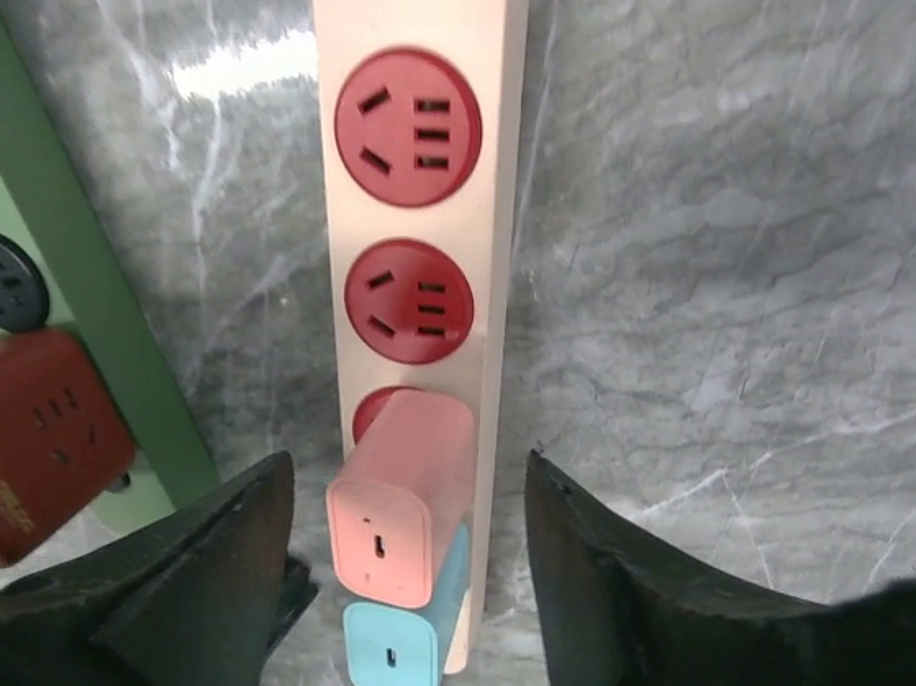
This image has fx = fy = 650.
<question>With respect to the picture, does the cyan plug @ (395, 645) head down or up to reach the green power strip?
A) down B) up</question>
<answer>B</answer>
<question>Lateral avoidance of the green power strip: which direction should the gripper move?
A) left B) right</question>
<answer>B</answer>
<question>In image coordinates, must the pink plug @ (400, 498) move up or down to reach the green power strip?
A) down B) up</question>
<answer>B</answer>
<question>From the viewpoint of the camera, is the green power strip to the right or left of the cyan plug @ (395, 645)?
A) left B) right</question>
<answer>A</answer>
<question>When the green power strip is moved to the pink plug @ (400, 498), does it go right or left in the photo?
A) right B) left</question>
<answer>A</answer>
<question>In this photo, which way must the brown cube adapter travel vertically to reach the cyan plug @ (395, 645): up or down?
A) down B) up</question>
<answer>A</answer>
